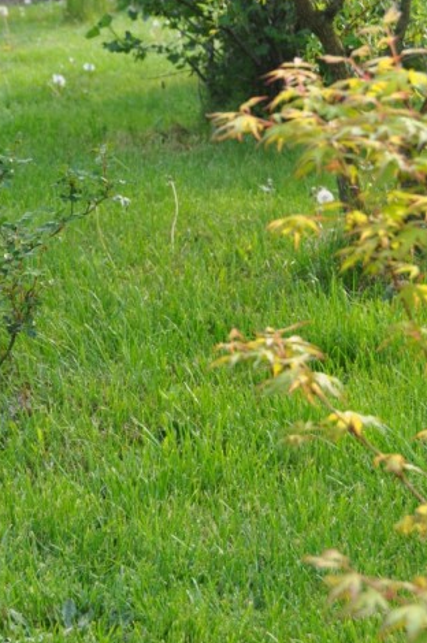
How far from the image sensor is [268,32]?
7.22 m

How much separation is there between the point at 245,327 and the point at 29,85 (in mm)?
5744

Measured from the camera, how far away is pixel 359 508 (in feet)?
11.1

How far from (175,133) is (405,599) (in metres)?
5.31

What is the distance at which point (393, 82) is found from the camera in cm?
200

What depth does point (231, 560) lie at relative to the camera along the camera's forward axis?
3230 millimetres

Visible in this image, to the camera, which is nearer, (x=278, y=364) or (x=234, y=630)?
(x=278, y=364)

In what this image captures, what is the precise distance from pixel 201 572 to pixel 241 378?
1.09 metres

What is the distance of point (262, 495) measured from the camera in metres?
3.51

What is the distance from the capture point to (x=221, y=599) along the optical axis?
3.11m

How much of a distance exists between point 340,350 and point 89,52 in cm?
808

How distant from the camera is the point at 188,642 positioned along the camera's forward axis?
301cm

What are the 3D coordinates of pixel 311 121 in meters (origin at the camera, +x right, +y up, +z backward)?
(0.17, 0.34, -2.08)

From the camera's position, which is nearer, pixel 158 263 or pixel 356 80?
pixel 356 80

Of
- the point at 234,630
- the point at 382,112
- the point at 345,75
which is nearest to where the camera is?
the point at 382,112

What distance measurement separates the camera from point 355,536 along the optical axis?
129 inches

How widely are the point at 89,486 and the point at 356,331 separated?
47.9 inches

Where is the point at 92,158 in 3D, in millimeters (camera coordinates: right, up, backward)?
(-703, 949, -7008)

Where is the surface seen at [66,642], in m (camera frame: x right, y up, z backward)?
(-0.35, -0.75, -2.96)

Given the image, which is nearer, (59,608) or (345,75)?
(59,608)

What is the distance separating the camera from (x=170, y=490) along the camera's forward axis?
11.8ft

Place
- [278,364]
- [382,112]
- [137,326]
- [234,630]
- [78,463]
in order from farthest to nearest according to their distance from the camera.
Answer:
[137,326] → [78,463] → [234,630] → [278,364] → [382,112]

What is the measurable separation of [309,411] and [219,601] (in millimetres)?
934
